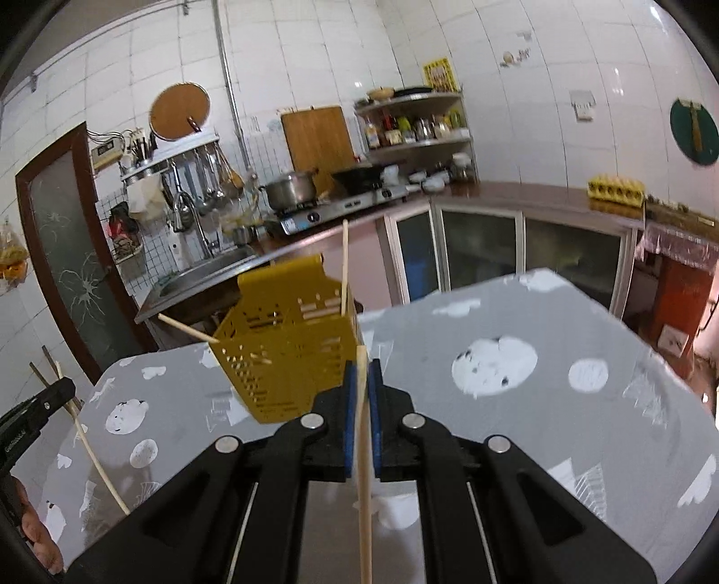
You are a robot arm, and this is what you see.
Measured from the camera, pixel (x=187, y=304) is 0.980 m away.
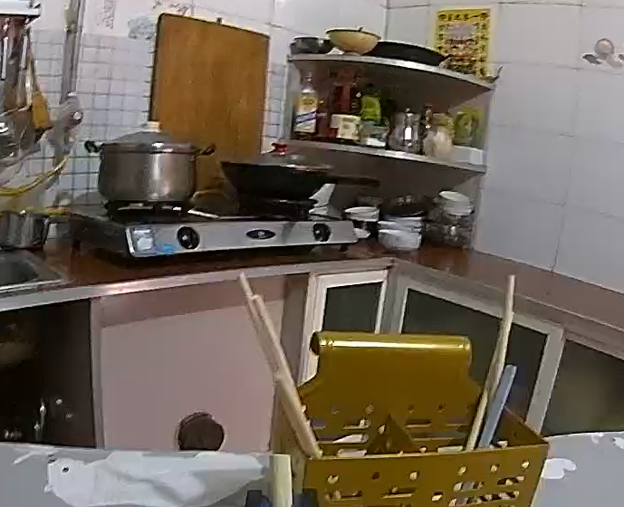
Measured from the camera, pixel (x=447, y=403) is 0.354 m away.
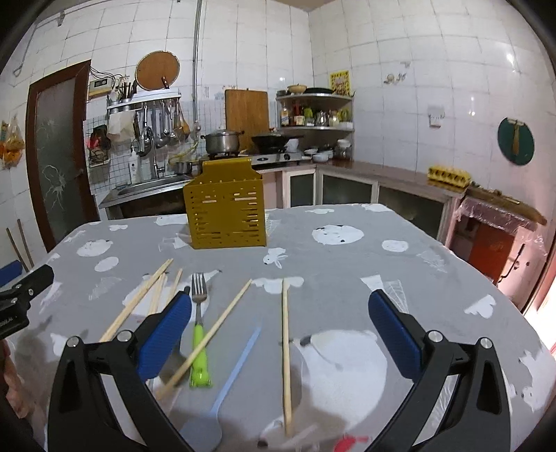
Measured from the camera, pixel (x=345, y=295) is 0.271 m away.
